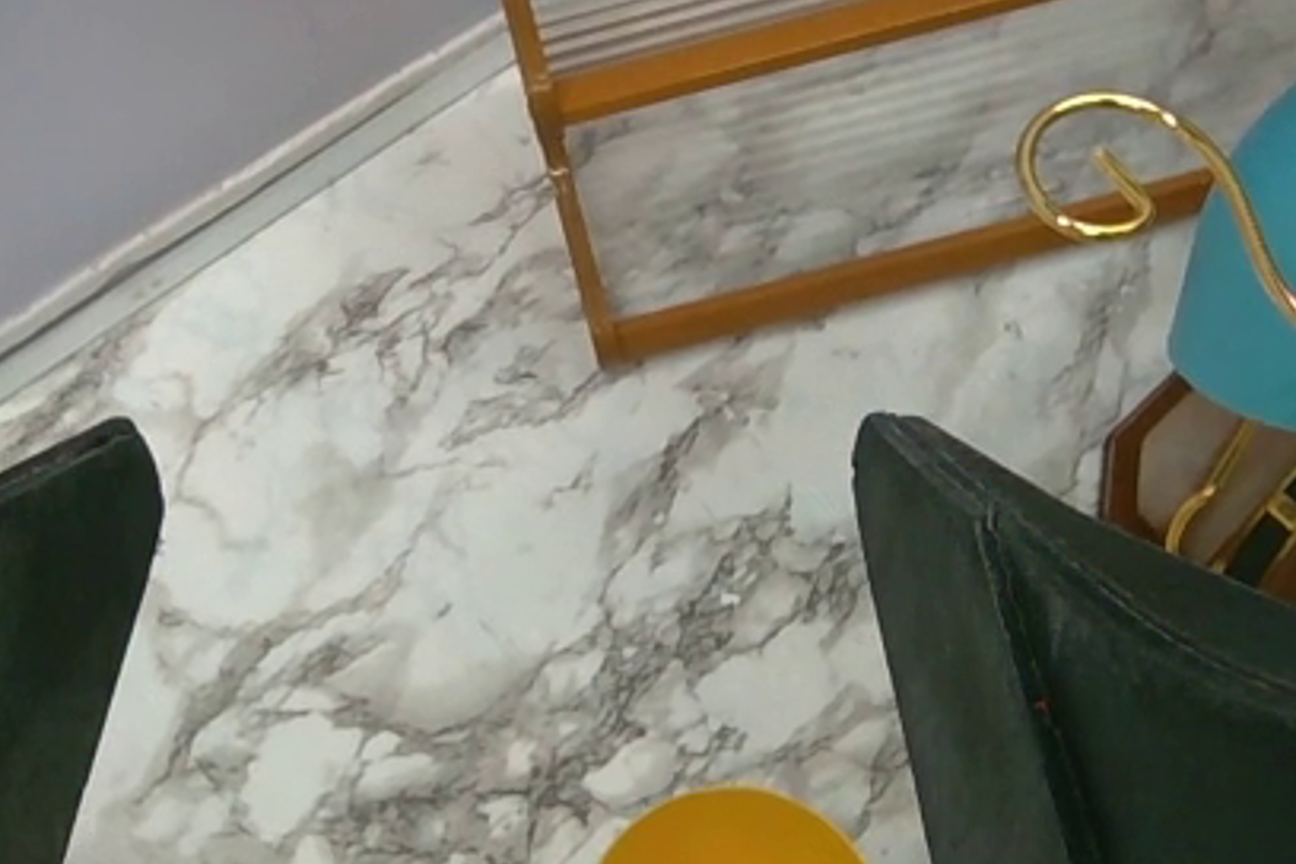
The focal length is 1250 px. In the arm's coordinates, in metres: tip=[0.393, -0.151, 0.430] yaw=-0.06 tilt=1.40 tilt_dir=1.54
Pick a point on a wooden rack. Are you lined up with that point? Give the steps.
Wooden rack: at (586, 90)
Where the gripper would land if it went straight down: (677, 842)
Offset right in the image ≈ -0.014 m
Offset up in the image ≈ 0.250 m
Image right, in the arm's axes = (cos(yaw), sin(yaw)) = (cos(-0.06), sin(-0.06)) = (0.998, -0.060)
Image up, in the arm's axes = (-sin(yaw), cos(yaw)) = (0.060, 0.998)
Move = offset right × image right + offset up × image up = -0.014 × (0.998, -0.060) + 0.250 × (0.060, 0.998) = (0.001, 0.250) m
Target = tip + move = (0.393, -0.151) + (0.001, 0.250) = (0.394, 0.099) m
Distance to move = √(0.001² + 0.250²) = 0.250 m
Lined up (within 0.02 m)? 0.250 ≥ 0.02, so no
